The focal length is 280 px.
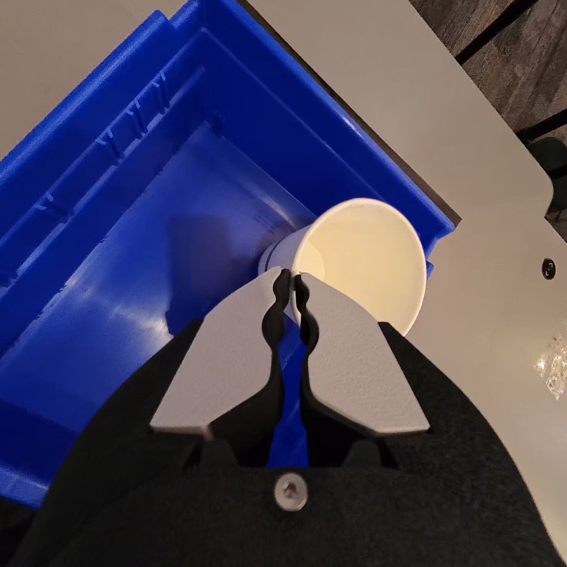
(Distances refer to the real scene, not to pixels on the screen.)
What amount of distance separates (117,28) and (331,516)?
337mm

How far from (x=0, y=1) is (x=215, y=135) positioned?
0.530 feet

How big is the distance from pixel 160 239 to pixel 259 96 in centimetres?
12.9

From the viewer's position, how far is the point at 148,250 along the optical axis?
0.232m

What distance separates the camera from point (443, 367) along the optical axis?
320 mm

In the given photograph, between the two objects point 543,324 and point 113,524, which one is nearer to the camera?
point 113,524

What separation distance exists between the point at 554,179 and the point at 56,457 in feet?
6.670

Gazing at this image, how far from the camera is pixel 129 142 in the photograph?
183 mm

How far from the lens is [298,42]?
0.285 m

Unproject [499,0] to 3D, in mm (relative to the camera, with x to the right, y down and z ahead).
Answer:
(1087, -1417, 1446)

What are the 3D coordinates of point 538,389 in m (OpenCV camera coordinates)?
(0.396, 0.166, 0.413)

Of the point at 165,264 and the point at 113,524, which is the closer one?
the point at 113,524

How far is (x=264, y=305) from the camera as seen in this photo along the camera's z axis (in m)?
0.102

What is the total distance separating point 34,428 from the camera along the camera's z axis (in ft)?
0.636

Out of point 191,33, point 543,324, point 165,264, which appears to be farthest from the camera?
point 543,324

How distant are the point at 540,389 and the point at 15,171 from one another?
2.052 feet

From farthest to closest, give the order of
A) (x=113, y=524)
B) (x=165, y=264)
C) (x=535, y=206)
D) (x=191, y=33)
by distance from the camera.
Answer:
(x=535, y=206)
(x=165, y=264)
(x=191, y=33)
(x=113, y=524)

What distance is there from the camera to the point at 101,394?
0.216 m

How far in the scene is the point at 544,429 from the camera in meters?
0.408

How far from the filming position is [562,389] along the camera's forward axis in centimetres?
43.1

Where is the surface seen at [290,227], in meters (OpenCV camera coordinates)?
(0.007, -0.052, 0.270)

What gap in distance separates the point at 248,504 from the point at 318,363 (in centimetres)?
3.9
